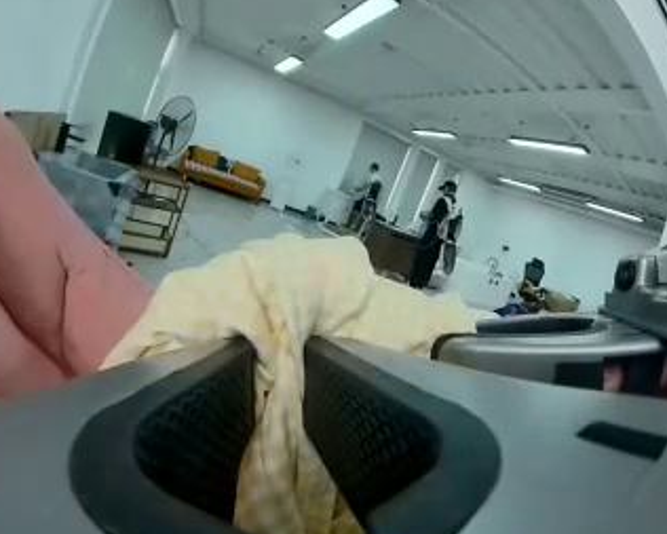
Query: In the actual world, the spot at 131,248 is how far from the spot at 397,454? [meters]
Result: 2.90
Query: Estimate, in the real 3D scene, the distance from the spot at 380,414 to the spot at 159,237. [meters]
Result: 3.05
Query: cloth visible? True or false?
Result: true
